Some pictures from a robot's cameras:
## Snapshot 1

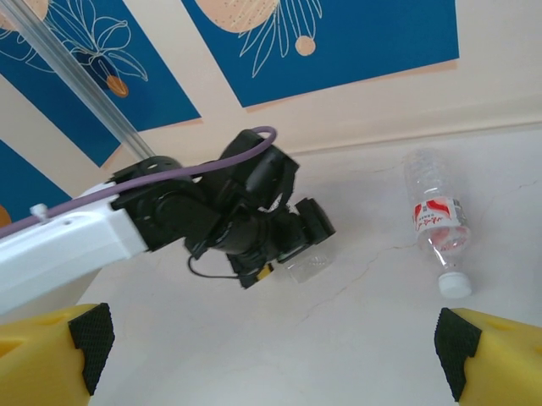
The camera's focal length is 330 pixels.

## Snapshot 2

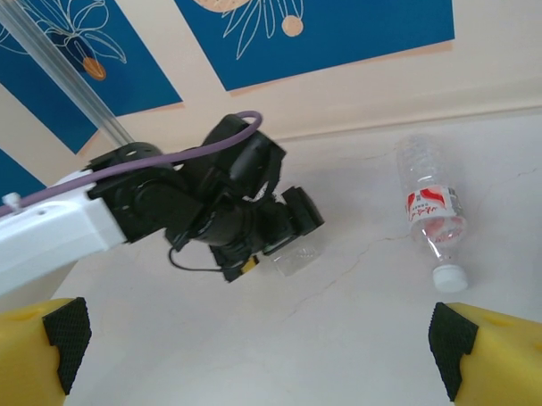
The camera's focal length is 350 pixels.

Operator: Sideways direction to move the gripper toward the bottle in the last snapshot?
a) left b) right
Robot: b
